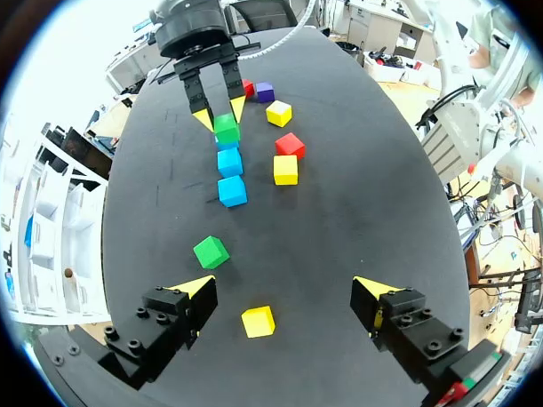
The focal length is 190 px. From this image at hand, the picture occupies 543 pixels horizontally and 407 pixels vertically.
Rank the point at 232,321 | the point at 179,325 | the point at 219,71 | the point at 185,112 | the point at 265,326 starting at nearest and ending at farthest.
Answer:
1. the point at 179,325
2. the point at 265,326
3. the point at 232,321
4. the point at 185,112
5. the point at 219,71

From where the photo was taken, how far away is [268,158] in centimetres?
28.2

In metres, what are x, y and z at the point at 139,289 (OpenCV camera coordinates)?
(-0.230, 0.142, 0.236)

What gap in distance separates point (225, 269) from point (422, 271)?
0.284 m

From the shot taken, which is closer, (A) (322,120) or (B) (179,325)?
(B) (179,325)

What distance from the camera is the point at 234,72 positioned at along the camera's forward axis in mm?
189

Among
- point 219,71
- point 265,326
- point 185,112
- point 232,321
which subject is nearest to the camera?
point 265,326

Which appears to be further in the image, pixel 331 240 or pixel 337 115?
pixel 337 115

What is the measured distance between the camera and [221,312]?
0.214 meters

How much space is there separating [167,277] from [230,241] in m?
0.121

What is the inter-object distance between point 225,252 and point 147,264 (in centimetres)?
15.3

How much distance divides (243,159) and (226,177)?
41mm

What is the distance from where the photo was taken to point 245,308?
21.3cm

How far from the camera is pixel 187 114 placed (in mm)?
351

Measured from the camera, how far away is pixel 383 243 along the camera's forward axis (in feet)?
0.711

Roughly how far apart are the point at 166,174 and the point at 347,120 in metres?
0.340

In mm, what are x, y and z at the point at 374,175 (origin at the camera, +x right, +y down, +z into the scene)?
(155, -44, 251)

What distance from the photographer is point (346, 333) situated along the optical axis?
18.4cm

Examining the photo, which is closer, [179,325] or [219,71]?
[179,325]

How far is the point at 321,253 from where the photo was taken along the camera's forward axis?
22.5 cm

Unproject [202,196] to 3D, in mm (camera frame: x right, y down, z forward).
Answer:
(-107, -11, 275)

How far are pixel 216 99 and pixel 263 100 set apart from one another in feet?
0.375

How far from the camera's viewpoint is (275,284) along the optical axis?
0.220 metres
